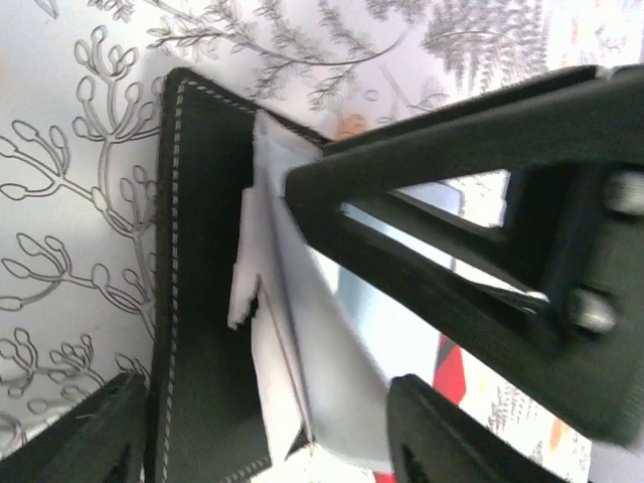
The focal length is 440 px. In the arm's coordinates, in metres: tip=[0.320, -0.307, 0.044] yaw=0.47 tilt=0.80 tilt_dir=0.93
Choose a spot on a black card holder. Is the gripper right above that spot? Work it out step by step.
Black card holder: pixel (207, 447)
Spot straight below the gripper: (203, 365)
Gap right in the picture ≈ 0.000 m
Gap up in the picture ≈ -0.024 m
Picture right, in the arm's axes = (cos(yaw), sin(yaw)) = (cos(0.47), sin(0.47)) = (0.892, 0.453)
Picture up, in the arm's axes = (-sin(yaw), cos(yaw)) = (-0.453, 0.892)
Move = gap right × picture right + gap up × picture up = 0.000 × (0.892, 0.453) + (-0.024) × (-0.453, 0.892) = (0.011, -0.021) m
Target = tip + move = (0.320, -0.307) + (0.011, -0.021) = (0.331, -0.328) m
Length of the move = √(0.011² + (-0.021)²) = 0.024 m
Lined up (within 0.02 m)? 0.024 ≥ 0.02, so no
